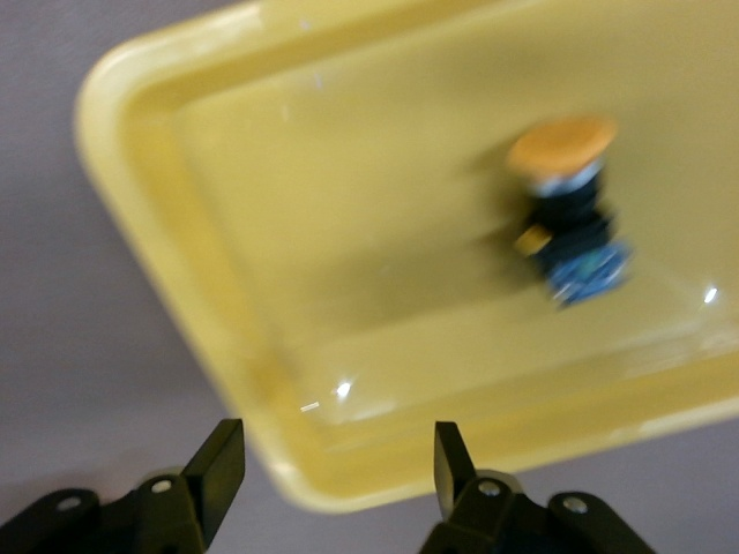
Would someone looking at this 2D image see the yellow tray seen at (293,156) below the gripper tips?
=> No.
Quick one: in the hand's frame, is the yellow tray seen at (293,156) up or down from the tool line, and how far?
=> Up by 10.9 cm.
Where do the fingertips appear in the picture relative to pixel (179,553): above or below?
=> Above.
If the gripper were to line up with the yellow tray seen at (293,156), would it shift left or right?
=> Left.
